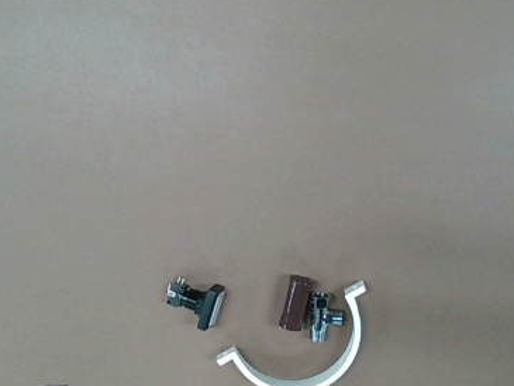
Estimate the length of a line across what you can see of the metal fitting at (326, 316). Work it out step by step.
Actual size ~ 4.2 cm
Endpoints: (309, 316), (344, 316)
Apparent size = 344 - 309 = 35 px
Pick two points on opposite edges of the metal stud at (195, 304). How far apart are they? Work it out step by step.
Actual size ~ 6.4 cm
Endpoints: (167, 299), (219, 309)
Apparent size = sqrt((219 - 167)**2 + (309 - 299)**2) = 53 px
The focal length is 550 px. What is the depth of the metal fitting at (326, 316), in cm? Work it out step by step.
Depth = focal length * actual size / apparent size = 550 * 4.2 / 35 = 66.0 cm
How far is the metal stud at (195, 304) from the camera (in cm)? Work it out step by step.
Depth = focal length * actual size / apparent size = 550 * 6.4 / 53 = 66.4 cm
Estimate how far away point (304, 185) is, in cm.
64.0
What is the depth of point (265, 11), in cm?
61.2
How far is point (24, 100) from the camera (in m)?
0.634
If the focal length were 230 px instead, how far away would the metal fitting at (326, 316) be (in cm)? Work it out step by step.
Depth = focal length * actual size / apparent size = 230 * 4.2 / 35 = 27.6 cm
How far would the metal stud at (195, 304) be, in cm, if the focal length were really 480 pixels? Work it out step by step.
Depth = focal length * actual size / apparent size = 480 * 6.4 / 53 = 58.0 cm
